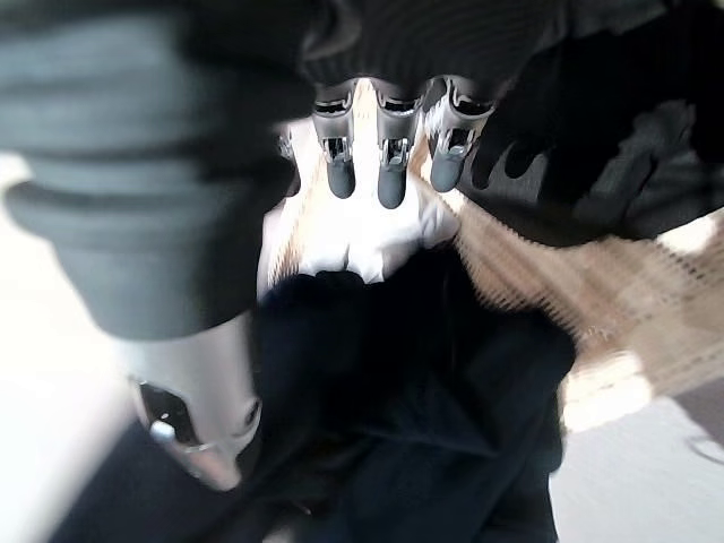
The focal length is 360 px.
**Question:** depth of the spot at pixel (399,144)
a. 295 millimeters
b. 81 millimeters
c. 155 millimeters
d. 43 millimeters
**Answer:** c. 155 millimeters

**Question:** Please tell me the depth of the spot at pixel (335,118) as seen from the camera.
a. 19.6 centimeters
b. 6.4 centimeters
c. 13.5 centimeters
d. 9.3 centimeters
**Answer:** c. 13.5 centimeters

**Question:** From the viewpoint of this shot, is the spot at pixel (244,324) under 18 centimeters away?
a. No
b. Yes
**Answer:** b. Yes

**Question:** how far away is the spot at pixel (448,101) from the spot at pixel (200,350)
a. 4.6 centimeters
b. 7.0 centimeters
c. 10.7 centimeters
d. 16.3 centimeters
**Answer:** c. 10.7 centimeters

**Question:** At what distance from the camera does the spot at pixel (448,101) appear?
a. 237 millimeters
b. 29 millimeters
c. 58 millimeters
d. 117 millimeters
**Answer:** d. 117 millimeters

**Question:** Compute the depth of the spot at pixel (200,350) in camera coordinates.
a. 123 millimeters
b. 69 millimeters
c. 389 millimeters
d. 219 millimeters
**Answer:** b. 69 millimeters

